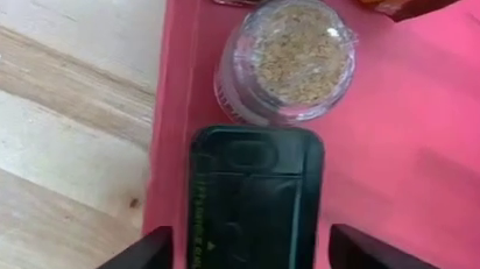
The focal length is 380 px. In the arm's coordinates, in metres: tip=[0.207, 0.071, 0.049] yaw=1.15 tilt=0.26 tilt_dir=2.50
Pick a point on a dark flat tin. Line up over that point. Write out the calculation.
Dark flat tin: at (254, 242)
Spot straight below the gripper: (261, 246)
Error right in the picture ~ -0.006 m
Error up in the picture ~ 0.007 m
Picture right, in the arm's axes = (cos(yaw), sin(yaw)) = (cos(1.15), sin(1.15)) = (0.408, 0.913)
Picture up, in the arm's axes = (-sin(yaw), cos(yaw)) = (-0.913, 0.408)
Move = error right * picture right + error up * picture up = -0.006 * (0.408, 0.913) + 0.007 * (-0.913, 0.408) = (-0.009, -0.003) m
Goal = tip + move = (0.207, 0.071) + (-0.009, -0.003) = (0.198, 0.068) m
Length of the move = sqrt((-0.009)**2 + (-0.003)**2) = 0.009 m
Lined up already (within 0.02 m)? 0.009 < 0.02, so yes
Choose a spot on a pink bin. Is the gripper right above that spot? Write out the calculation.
Pink bin: at (459, 174)
Spot straight below the gripper: (261, 246)
Error right in the picture ~ 0.105 m
Error up in the picture ~ 0.015 m
Picture right, in the arm's axes = (cos(yaw), sin(yaw)) = (cos(1.15), sin(1.15)) = (0.408, 0.913)
Picture up, in the arm's axes = (-sin(yaw), cos(yaw)) = (-0.913, 0.408)
Move = error right * picture right + error up * picture up = 0.105 * (0.408, 0.913) + 0.015 * (-0.913, 0.408) = (0.029, 0.102) m
Goal = tip + move = (0.207, 0.071) + (0.029, 0.102) = (0.236, 0.173) m
Length of the move = sqrt(0.029**2 + 0.102**2) = 0.106 m
Lined up (within 0.02 m)? 0.106 >= 0.02, so no
